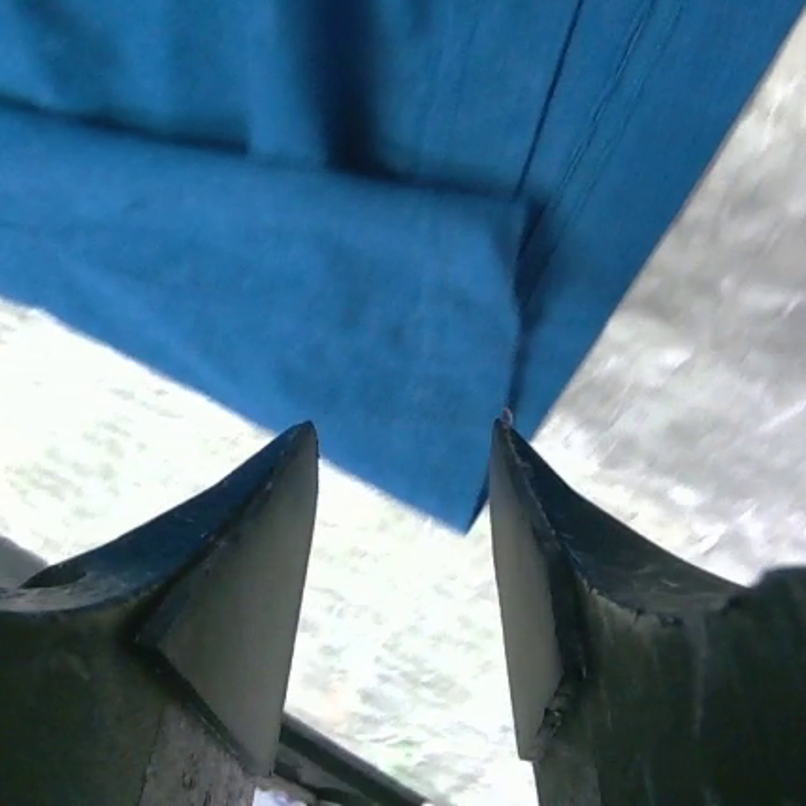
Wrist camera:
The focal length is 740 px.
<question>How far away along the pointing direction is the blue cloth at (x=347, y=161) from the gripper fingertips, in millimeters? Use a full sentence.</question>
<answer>For the fingertips to be even with the blue cloth at (x=347, y=161), the arm must advance 62 mm.</answer>
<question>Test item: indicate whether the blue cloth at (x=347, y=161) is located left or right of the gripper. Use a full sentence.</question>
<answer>Relative to the gripper, the blue cloth at (x=347, y=161) is on the left.</answer>
